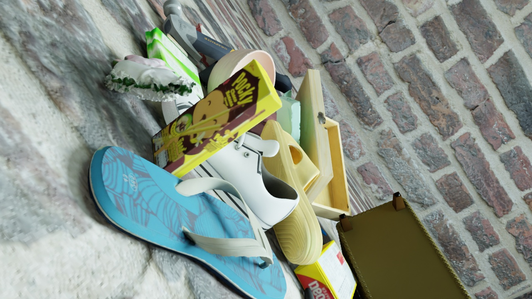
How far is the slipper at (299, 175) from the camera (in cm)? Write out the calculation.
Opposite edges: (276, 121), (298, 265)
Physical size parallel to the image plane ~ 24.5 cm
Size in the image = sqrt((298 - 276)**2 + (265 - 121)**2) = 146 px
Focal length ~ 380 px
Distance = focal length * physical size / size in the image = 380 * 24.5 / 146 = 63.8 cm
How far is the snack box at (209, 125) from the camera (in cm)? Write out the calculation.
Opposite edges: (156, 165), (271, 80)
Physical size parallel to the image plane ~ 15.1 cm
Size in the image = sqrt((271 - 156)**2 + (165 - 80)**2) = 143 px
Distance = focal length * physical size / size in the image = 380 * 15.1 / 143 = 40.1 cm
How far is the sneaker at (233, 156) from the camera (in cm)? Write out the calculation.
Opposite edges: (181, 96), (290, 214)
Physical size parallel to the image plane ~ 21.9 cm
Size in the image = sqrt((290 - 181)**2 + (214 - 96)**2) = 161 px
Distance = focal length * physical size / size in the image = 380 * 21.9 / 161 = 51.7 cm
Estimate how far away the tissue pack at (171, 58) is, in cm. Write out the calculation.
Opposite edges: (145, 35), (201, 87)
Physical size parallel to the image plane ~ 11.7 cm
Size in the image = sqrt((201 - 145)**2 + (87 - 35)**2) = 76 px
Distance = focal length * physical size / size in the image = 380 * 11.7 / 76 = 58.5 cm
